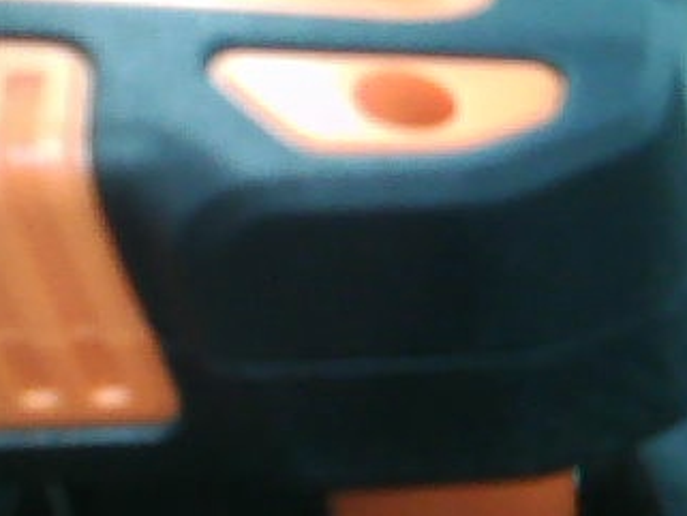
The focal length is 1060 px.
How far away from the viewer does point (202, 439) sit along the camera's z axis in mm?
64

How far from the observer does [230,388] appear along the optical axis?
0.062m

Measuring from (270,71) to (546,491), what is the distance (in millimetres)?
47

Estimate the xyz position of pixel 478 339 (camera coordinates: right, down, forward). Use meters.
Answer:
(0.008, 0.005, 0.061)

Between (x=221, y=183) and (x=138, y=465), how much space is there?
2.0 cm

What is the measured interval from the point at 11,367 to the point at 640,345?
0.121 feet

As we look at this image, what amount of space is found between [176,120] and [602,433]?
0.104 feet

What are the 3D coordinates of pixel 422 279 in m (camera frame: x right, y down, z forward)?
(0.004, 0.001, 0.059)

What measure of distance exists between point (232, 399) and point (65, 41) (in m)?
0.023

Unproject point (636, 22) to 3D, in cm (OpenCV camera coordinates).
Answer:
(1.9, -1.5, 6.6)

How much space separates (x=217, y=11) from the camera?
6.4 centimetres

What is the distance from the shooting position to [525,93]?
0.061 m

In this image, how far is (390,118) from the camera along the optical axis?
0.201ft

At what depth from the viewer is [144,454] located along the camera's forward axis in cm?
6.5

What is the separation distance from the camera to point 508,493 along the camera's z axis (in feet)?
0.297

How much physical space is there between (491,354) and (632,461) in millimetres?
34

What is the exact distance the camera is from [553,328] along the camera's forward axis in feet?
0.201

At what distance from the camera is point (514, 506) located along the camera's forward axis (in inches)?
3.59
